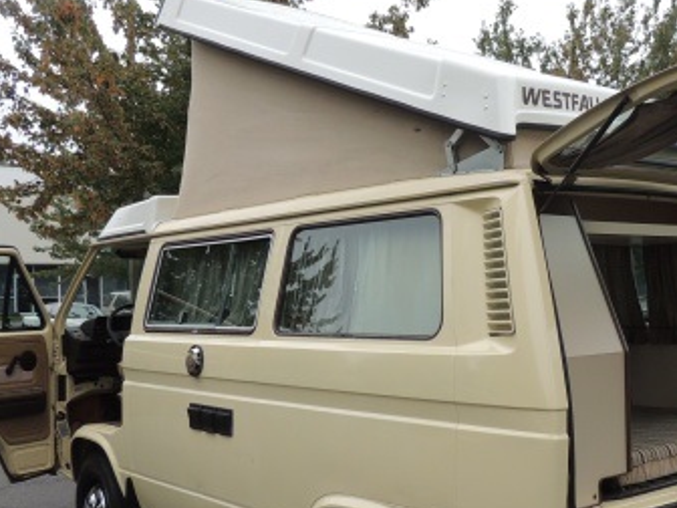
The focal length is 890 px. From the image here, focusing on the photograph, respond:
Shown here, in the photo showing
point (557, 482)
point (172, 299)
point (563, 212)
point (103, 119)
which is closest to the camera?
point (557, 482)

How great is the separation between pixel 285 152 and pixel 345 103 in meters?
0.47

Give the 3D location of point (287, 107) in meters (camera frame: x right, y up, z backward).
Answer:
(-0.24, 0.70, -4.38)

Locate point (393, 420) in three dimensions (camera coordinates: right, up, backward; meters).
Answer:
(0.21, -0.62, -3.34)

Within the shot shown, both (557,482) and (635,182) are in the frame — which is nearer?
(557,482)

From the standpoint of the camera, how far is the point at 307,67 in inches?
164

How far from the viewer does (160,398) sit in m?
4.86

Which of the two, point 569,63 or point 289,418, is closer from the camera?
point 289,418

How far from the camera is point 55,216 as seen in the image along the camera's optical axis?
12.3 m

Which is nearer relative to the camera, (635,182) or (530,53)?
(635,182)

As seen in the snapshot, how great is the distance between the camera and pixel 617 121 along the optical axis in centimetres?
305

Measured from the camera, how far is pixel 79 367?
6.18 m

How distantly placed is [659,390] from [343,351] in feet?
6.54

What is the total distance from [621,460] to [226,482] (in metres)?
2.00

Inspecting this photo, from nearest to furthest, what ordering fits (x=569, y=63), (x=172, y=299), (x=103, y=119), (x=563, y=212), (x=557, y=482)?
1. (x=557, y=482)
2. (x=563, y=212)
3. (x=172, y=299)
4. (x=103, y=119)
5. (x=569, y=63)

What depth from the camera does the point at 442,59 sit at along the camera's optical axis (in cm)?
356

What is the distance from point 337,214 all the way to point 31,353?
10.3 feet

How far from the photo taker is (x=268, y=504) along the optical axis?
3.99 meters

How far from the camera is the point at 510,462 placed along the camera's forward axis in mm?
2883

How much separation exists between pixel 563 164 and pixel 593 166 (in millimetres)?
144

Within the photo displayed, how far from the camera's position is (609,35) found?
55.2 feet

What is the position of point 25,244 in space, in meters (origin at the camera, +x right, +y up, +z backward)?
(-12.66, 0.33, -38.41)

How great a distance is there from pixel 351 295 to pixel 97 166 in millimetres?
7628
